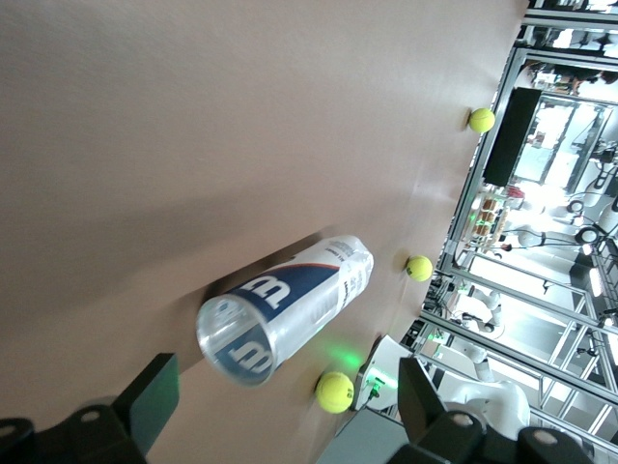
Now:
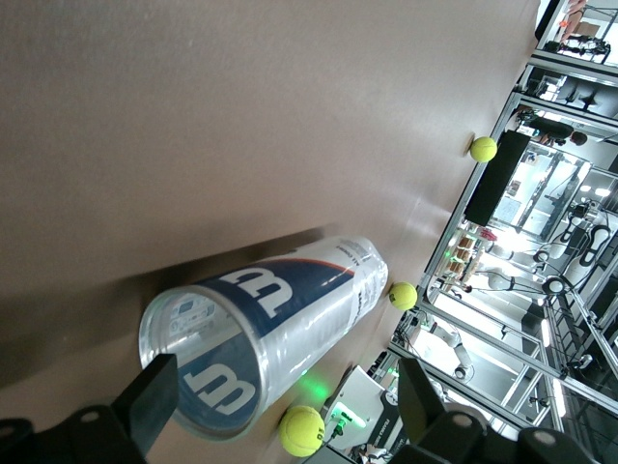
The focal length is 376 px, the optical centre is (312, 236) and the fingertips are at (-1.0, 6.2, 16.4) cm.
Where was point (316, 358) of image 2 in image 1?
[314, 332]
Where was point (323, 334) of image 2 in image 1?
[316, 315]
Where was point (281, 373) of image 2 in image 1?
[285, 343]
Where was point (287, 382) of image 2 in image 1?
[291, 348]
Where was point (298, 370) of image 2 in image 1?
[299, 340]
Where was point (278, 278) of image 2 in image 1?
[280, 282]
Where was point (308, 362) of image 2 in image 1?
[307, 334]
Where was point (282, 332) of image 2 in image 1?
[283, 317]
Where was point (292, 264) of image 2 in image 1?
[290, 269]
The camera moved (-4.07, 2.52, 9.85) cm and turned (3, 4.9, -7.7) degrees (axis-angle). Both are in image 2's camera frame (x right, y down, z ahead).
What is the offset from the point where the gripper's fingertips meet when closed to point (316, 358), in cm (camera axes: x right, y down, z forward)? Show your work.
In image 1: (314, 332)
Lens distortion: small
Corrected for the turn = (314, 332) rotated by (-3, -4.9, 7.7) degrees = (267, 351)
Parallax in x = 267 - 316 = -49 px
Pixels from centre = 267 - 312 = -45 px
Depth = (focal length · move right - pixels from centre · move ahead) / parallax = (376 · (-4.07) - (-45) · 9.85) / (-49) = (-1530.32 - (-443.25)) / (-49) = -1087.07 / (-49) = 22.2 cm
Right of the camera = (x - centre x) · depth / focal length = (316 - 312) · 22.2 / 376 = 0.2 cm
Down from the camera = (y - centre y) · depth / focal length = (358 - 236) · 22.2 / 376 = 7.2 cm
Offset = (right, down, depth) - fingertips = (0.2, 7.2, 22.2) - (-1.0, 6.2, 16.4) = (1.2, 1.0, 5.8) cm
Between the fingers? no
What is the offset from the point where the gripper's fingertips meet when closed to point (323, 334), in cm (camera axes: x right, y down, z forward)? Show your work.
In image 1: (316, 315)
Lens distortion: small
Corrected for the turn = (316, 315) rotated by (-3, -4.9, 7.7) degrees = (272, 334)
Parallax in x = 272 - 323 = -51 px
Pixels from centre = 272 - 312 = -40 px
Depth = (focal length · move right - pixels from centre · move ahead) / parallax = (376 · (-4.07) - (-40) · 9.85) / (-51) = (-1530.32 - (-394)) / (-51) = -1136.32 / (-51) = 22.3 cm
Right of the camera = (x - centre x) · depth / focal length = (323 - 312) · 22.3 / 376 = 0.7 cm
Down from the camera = (y - centre y) · depth / focal length = (334 - 236) · 22.3 / 376 = 5.8 cm
Offset = (right, down, depth) - fingertips = (0.7, 5.8, 22.3) - (-1.0, 6.2, 16.4) = (1.7, -0.4, 5.9) cm
Between the fingers? no
